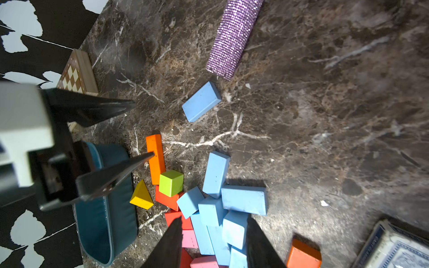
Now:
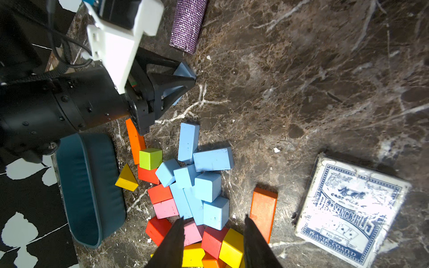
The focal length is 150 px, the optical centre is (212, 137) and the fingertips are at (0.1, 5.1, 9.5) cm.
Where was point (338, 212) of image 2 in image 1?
out of view
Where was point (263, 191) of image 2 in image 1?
[303, 247]
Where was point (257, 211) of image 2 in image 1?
[295, 266]
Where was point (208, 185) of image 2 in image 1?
[239, 230]
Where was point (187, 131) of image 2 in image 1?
[216, 163]
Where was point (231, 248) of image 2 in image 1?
out of view
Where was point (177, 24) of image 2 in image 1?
[216, 45]
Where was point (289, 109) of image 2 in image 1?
[346, 162]
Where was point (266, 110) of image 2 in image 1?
[315, 156]
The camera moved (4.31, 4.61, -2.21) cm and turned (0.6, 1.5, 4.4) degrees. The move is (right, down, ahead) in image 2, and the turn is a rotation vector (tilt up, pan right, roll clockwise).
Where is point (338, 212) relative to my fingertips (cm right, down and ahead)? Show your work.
In image 1: out of view, so can't triangulate
Depth ≈ 15.2 cm
Right of the camera ≈ 12.8 cm
Down from the camera ≈ 7.1 cm
From the fingertips = (right, down, depth) − fingertips = (12.8, 7.1, 15.2) − (0.1, 5.1, 9.5) = (12.7, 2.0, 5.7) cm
Between the fingers? no
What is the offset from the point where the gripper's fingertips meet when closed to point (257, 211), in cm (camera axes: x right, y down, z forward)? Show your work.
In image 1: (295, 266)
Lens distortion: small
Without the rotation = (295, 266) rotated by (-0.6, -1.5, -4.4) degrees = (300, 260)
Disparity in y = 260 − 211 = 49 px
Pixels from centre = 260 − 137 = 123 px
Depth = (focal length × move down − pixels from centre × move ahead) / disparity = (150 × 4.61 − 123 × (-2.21)) / 49 = (691.5 − (-271.83)) / 49 = 963.33 / 49 = 19.7 cm
Right of the camera ≈ 6.0 cm
Down from the camera ≈ 9.0 cm
From the fingertips = (right, down, depth) − fingertips = (6.0, 9.0, 19.7) − (0.1, 5.1, 9.5) = (5.9, 3.9, 10.2) cm
Between the fingers? no
